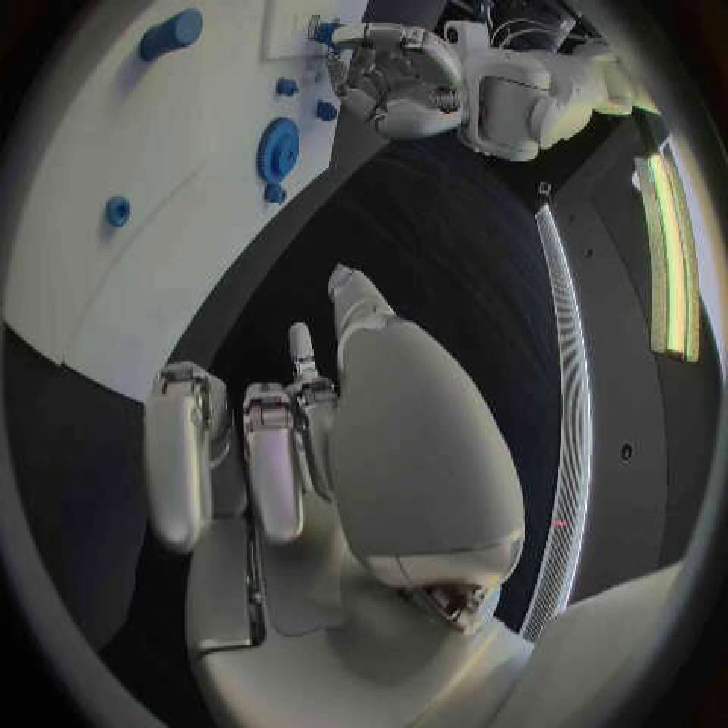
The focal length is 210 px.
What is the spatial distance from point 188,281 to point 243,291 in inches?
5.18

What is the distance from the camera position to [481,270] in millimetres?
926

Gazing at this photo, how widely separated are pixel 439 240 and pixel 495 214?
78.2 cm

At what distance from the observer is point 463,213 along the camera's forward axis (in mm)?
1018

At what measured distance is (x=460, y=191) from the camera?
108.6cm

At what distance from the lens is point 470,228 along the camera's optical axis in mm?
998

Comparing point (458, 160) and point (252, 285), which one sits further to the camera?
point (458, 160)

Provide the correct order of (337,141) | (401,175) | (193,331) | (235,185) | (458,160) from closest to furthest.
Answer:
1. (235,185)
2. (193,331)
3. (337,141)
4. (401,175)
5. (458,160)

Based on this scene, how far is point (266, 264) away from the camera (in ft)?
1.037

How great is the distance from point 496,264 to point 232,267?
1291 millimetres

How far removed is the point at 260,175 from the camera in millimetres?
179

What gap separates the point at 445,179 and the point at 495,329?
868mm

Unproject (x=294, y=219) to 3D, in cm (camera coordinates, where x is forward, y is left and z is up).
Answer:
(32.6, 11.1, 20.8)

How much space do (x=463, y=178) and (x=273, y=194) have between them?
1.608 m

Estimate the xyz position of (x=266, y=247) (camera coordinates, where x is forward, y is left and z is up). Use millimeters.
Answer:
(289, 143, 147)

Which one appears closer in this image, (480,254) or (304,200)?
(304,200)

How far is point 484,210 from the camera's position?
3.668ft

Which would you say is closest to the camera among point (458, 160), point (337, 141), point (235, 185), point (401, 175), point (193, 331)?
point (235, 185)

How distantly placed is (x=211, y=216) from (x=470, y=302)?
97.3cm

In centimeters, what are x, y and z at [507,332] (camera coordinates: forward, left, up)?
(88.4, -77.0, 12.6)

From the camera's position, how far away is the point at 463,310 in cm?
82.6

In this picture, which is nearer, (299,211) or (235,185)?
(235,185)

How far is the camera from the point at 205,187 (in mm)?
125
